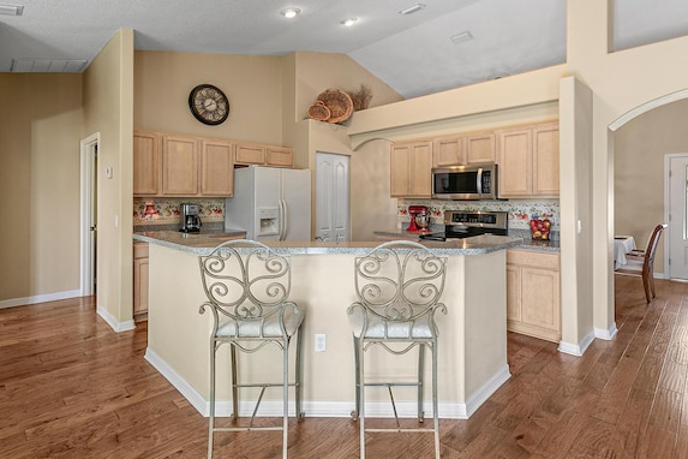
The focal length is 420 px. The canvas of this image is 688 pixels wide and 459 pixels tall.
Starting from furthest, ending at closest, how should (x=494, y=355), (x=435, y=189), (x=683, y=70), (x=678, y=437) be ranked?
(x=435, y=189), (x=683, y=70), (x=494, y=355), (x=678, y=437)

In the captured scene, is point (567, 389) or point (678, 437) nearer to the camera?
point (678, 437)

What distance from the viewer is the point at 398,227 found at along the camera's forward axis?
20.1 ft

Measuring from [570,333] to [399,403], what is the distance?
196cm

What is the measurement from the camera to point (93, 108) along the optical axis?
4.89m

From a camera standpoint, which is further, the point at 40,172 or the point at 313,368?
the point at 40,172

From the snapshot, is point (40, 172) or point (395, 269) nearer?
point (395, 269)

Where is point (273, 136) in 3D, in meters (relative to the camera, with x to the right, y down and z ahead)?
(-0.99, -1.29, 5.81)

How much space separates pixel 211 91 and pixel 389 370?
4257 millimetres

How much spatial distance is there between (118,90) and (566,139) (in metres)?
4.14

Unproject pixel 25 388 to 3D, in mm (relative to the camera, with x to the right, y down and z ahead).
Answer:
(-2179, 1091, 2819)

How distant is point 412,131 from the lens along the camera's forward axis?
542 centimetres

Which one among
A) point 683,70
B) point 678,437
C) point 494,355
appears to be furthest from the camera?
point 683,70

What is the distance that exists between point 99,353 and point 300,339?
2134mm

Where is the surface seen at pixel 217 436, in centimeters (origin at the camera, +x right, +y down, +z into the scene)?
(-69, 114, 227)

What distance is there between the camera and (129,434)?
227 cm

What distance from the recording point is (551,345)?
3.75 m

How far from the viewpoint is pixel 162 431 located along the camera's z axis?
7.53 feet

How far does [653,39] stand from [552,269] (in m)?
3.00

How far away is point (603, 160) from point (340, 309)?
2935 millimetres

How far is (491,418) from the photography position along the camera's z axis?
2457 mm

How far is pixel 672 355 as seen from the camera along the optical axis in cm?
350

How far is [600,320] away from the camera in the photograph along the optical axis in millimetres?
3928
